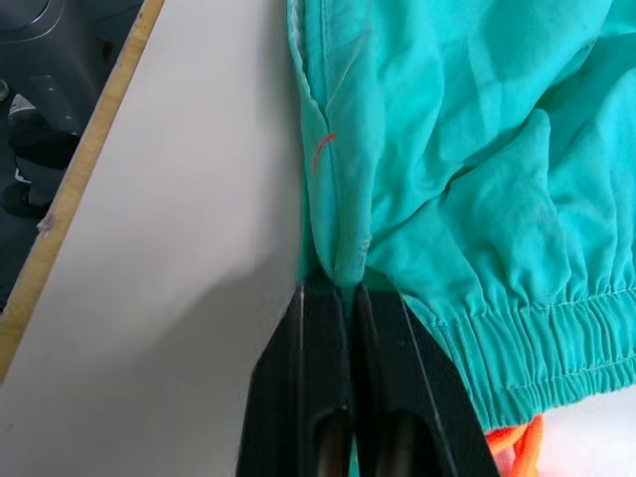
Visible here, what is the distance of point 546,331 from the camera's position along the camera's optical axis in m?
0.101

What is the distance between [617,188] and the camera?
12.2 centimetres

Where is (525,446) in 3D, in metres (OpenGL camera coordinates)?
(0.056, -0.057, -0.103)

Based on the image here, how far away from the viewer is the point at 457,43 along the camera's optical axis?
119mm

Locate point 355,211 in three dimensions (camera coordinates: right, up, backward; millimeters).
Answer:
(9, 6, -89)

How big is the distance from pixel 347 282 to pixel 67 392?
0.070 metres

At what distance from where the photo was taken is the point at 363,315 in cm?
7.2

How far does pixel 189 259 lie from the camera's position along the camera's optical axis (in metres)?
0.104

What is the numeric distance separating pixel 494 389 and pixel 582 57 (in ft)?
0.371

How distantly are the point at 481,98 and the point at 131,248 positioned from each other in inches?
4.26

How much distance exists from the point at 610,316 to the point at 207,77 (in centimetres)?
13.7

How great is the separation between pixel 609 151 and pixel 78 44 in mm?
439

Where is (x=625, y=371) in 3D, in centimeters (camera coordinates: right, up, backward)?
(8.3, -3.6, -10.3)

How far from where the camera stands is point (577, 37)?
121mm

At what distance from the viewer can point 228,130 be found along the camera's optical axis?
0.383 ft

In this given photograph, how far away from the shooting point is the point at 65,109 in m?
0.430

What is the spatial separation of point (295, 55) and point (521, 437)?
12.2 centimetres

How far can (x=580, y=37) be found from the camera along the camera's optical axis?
0.399 feet
